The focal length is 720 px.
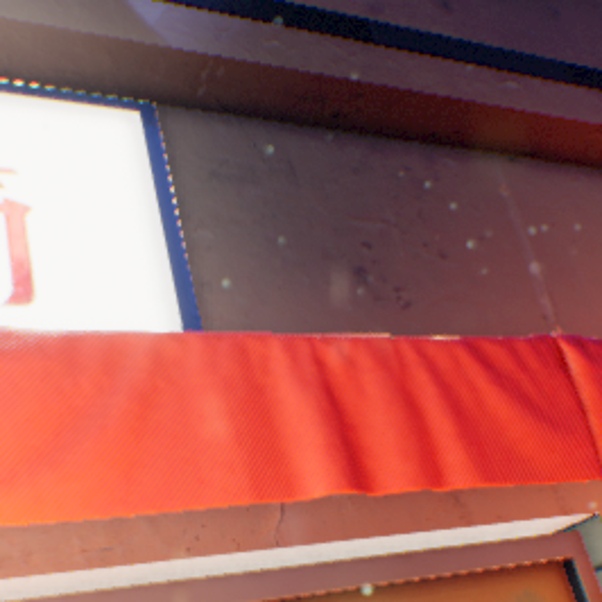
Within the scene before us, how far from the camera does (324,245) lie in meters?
3.36

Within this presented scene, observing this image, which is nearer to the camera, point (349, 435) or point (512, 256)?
point (349, 435)

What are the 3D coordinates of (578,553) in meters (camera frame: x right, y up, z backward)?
(1.07, -0.98, -2.73)

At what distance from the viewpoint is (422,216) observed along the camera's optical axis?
3.76m

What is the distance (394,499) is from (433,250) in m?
1.56

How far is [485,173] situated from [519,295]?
0.78 metres

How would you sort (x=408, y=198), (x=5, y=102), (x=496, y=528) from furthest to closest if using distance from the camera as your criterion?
(x=408, y=198) → (x=5, y=102) → (x=496, y=528)

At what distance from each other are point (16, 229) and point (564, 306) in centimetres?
263

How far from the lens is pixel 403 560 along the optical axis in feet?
7.87

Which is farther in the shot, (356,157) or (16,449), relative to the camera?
(356,157)

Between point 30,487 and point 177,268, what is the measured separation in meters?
1.95

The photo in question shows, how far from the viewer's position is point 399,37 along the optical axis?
3.98 meters

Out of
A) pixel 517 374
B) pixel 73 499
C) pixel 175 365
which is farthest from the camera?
pixel 517 374

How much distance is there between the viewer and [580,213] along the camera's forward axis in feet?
14.2

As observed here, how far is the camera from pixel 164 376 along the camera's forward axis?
117 cm

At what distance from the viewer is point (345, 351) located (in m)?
1.36

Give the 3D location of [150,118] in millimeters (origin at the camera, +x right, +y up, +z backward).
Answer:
(-650, 728, -3284)

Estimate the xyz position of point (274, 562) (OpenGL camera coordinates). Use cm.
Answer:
(-9, -87, -227)

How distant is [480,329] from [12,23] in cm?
230

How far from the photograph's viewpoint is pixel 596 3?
5.12 metres

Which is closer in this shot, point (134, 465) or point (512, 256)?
point (134, 465)

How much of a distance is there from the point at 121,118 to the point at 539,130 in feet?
7.38

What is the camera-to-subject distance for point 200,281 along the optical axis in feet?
9.70
